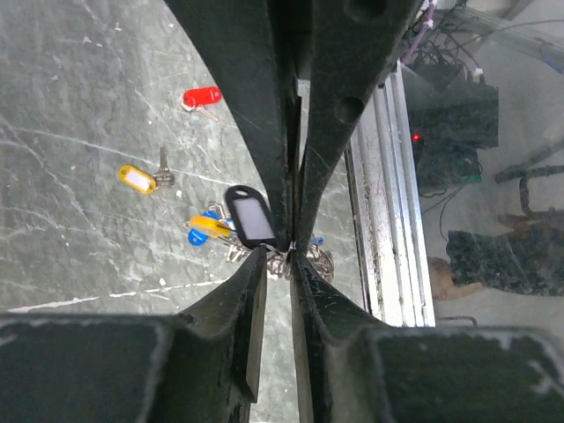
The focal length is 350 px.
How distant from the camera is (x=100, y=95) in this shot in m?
0.432

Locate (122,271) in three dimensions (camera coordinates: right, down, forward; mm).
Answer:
(-195, 71, 421)

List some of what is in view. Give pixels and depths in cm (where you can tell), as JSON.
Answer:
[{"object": "yellow-tagged key", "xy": [138, 179], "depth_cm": 42.8}, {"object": "red-tagged key", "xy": [201, 96], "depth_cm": 44.6}, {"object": "thin wire keyring", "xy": [281, 260]}, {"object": "black-tagged key", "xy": [252, 216]}]

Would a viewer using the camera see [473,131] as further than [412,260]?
Yes

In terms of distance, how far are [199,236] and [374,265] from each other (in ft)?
0.769

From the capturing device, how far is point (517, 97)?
542 millimetres

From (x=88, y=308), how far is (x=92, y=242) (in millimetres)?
80

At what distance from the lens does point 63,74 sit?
0.428 meters

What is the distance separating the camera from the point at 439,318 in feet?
1.593

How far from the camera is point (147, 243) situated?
42.7 centimetres

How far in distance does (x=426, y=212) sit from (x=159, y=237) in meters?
0.366

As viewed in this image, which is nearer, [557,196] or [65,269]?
[65,269]

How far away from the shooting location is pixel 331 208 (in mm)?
464

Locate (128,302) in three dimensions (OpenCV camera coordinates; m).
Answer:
(-0.187, 0.109, 0.419)

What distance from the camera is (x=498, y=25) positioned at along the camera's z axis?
55.0 centimetres

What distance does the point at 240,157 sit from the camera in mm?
452

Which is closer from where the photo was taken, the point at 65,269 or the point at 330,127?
the point at 330,127
